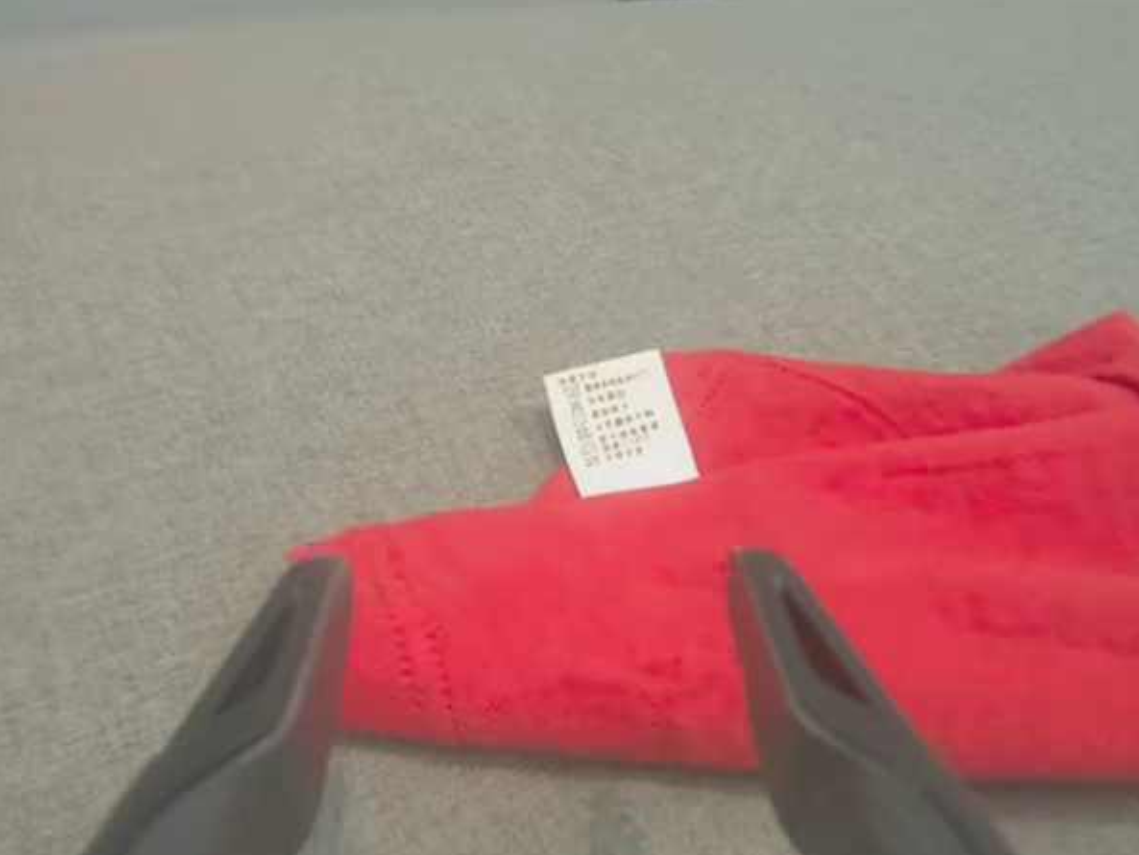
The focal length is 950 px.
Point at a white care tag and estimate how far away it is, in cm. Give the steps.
Location: (613, 408)
Edges: (561, 444), (677, 410)
Size in pixels = √((677 - 561)² + (444 - 410)²) = 121 px
Physical size ≈ 2.5 cm
Depth = focal length · physical size / size in pixels = 950 · 2.5 / 121 = 19.6 cm
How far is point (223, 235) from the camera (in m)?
0.22
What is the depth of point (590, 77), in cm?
31.0
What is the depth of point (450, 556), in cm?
16.1
